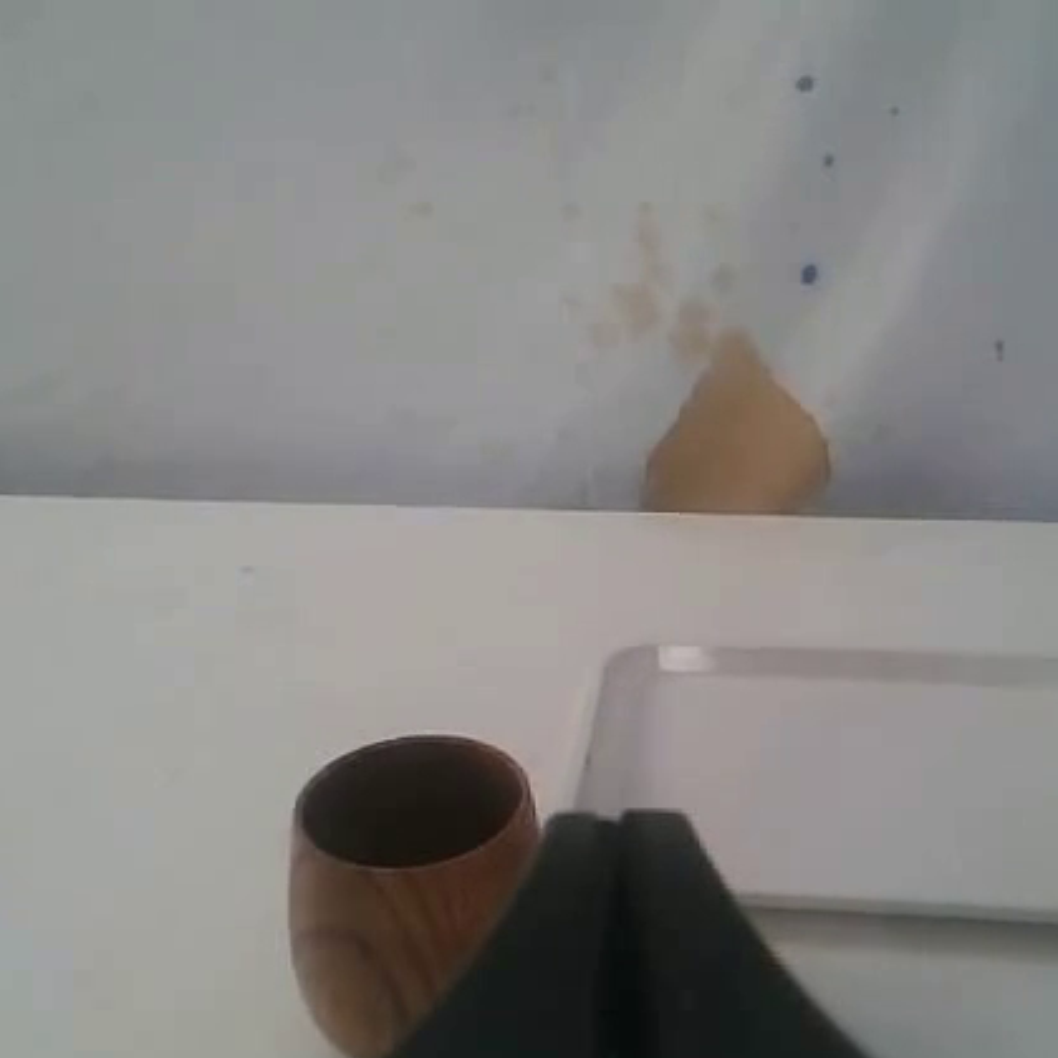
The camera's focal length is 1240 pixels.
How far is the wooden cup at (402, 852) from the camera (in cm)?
34.5
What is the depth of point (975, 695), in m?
0.545
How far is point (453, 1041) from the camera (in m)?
0.076
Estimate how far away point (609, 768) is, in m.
0.492
